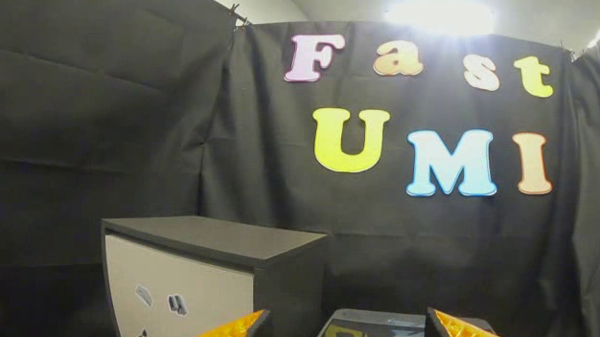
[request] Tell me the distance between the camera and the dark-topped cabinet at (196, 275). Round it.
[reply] 18 inches
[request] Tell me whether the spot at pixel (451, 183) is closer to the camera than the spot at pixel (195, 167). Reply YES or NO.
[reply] YES
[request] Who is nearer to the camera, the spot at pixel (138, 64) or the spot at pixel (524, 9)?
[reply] The spot at pixel (138, 64)
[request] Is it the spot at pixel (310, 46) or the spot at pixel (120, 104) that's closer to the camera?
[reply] The spot at pixel (120, 104)
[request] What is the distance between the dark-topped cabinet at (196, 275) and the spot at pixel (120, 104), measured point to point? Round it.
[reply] 35 inches
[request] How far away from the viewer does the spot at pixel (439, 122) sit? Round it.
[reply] 47 inches
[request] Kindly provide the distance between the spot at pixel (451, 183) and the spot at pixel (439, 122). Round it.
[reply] 12 inches
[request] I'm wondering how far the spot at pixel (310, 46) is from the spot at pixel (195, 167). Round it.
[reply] 34 inches
